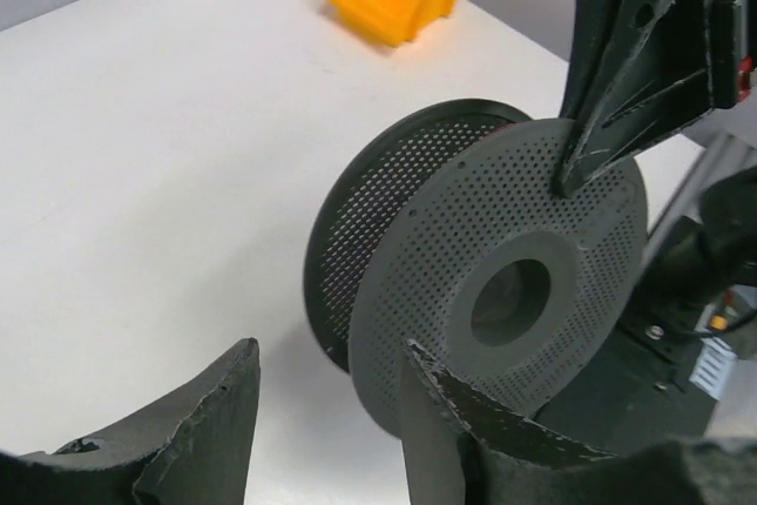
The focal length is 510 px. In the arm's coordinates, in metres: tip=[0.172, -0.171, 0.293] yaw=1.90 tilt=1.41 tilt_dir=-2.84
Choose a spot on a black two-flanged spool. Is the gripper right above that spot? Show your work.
Black two-flanged spool: pixel (484, 267)
Where the gripper would land: (275, 494)
Gap right in the image ≈ 0.087 m
Gap up in the image ≈ 0.078 m
Image right, in the arm's axes = (cos(yaw), sin(yaw)) = (cos(1.90), sin(1.90)) = (-0.323, 0.946)
Image up, in the arm's axes = (-sin(yaw), cos(yaw)) = (-0.946, -0.323)
Move = gap right × image right + gap up × image up = 0.087 × (-0.323, 0.946) + 0.078 × (-0.946, -0.323) = (-0.102, 0.057) m
Target = tip + move = (0.172, -0.171) + (-0.102, 0.057) = (0.070, -0.114) m
Distance to move = √((-0.102)² + 0.057²) = 0.117 m
Lined up (within 0.02 m)? 0.117 ≥ 0.02, so no
